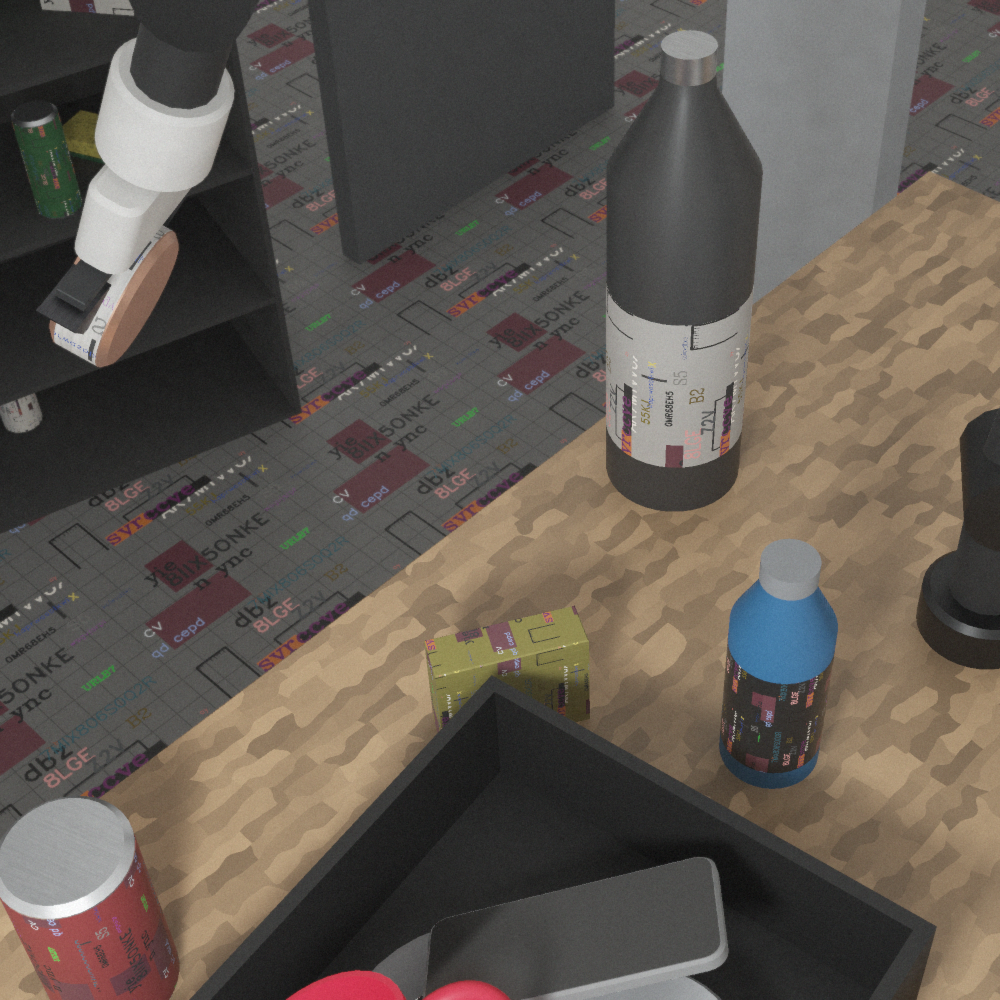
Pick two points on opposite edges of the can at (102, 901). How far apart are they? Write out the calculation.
True size ≈ 6.5 cm
Edges: (17, 933), (152, 884)
Size in the image = √((152 − 17)² + (933 − 884)²) = 144 px
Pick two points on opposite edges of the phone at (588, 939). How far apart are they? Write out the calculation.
True size ≈ 14.6 cm
Edges: (425, 977), (722, 909)
Size in the image = √((722 − 425)² + (977 − 909)²) = 305 px
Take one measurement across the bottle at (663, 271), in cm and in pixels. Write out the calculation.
True size ≈ 8.6 cm
Edges: (606, 271), (754, 271)
Size in the image = 754 − 606 = 148 px
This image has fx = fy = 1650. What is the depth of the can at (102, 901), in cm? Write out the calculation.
Depth = focal length × true size ÷ size in the image = 1650 × 6.5 ÷ 144 = 74.5 cm
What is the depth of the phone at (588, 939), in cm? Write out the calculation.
Depth = focal length × true size ÷ size in the image = 1650 × 14.6 ÷ 305 = 79.0 cm
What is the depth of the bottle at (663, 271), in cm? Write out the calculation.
Depth = focal length × true size ÷ size in the image = 1650 × 8.6 ÷ 148 = 95.9 cm
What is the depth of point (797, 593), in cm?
81.6
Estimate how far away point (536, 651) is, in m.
0.897
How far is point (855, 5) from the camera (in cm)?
183.7
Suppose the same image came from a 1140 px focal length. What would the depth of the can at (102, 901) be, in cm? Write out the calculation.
Depth = focal length × true size ÷ size in the image = 1140 × 6.5 ÷ 144 = 51.5 cm
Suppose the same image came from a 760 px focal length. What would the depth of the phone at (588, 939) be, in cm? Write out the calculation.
Depth = focal length × true size ÷ size in the image = 760 × 14.6 ÷ 305 = 36.4 cm
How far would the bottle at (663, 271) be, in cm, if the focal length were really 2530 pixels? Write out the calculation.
Depth = focal length × true size ÷ size in the image = 2530 × 8.6 ÷ 148 = 147.0 cm
